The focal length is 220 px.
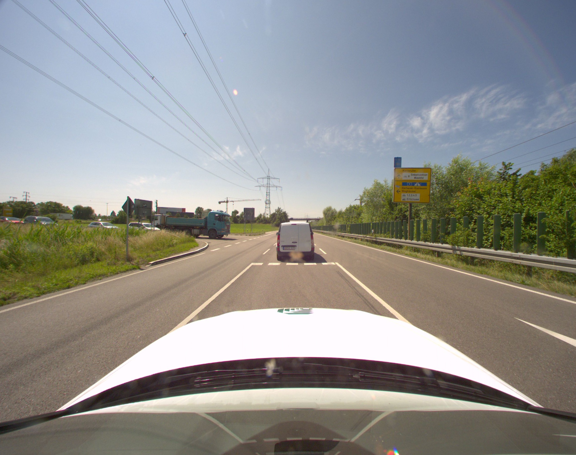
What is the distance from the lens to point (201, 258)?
36.4ft

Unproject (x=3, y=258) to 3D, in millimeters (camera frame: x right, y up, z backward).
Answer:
(-9204, -1022, -6878)

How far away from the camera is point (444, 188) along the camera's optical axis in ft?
56.6

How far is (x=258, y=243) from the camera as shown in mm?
20103

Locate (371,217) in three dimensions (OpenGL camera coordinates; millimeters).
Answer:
(9371, 1005, -25390)

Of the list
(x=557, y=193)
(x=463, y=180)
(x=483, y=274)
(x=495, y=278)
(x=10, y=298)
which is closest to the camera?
(x=10, y=298)

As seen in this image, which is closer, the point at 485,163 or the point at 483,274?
the point at 483,274

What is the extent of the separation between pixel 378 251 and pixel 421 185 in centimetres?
614

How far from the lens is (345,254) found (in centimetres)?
1173

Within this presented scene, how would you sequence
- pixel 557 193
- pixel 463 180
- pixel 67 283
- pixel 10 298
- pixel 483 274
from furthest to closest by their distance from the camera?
1. pixel 463 180
2. pixel 557 193
3. pixel 483 274
4. pixel 67 283
5. pixel 10 298

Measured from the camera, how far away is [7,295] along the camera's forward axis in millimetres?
4654

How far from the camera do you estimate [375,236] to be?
1744cm

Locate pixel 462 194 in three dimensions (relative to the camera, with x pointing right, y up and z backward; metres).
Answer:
(9.94, 1.80, -12.61)

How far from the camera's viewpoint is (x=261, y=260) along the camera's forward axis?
9.87 meters

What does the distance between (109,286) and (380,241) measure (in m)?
16.1

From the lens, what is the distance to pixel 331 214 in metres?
58.5

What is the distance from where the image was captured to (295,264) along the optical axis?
8981mm

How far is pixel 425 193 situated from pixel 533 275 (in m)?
9.91

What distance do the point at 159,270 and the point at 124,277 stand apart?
106cm

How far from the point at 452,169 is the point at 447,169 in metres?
0.65

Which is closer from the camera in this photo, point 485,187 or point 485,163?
point 485,187

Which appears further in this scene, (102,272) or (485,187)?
(485,187)

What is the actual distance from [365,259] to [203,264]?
7186 millimetres
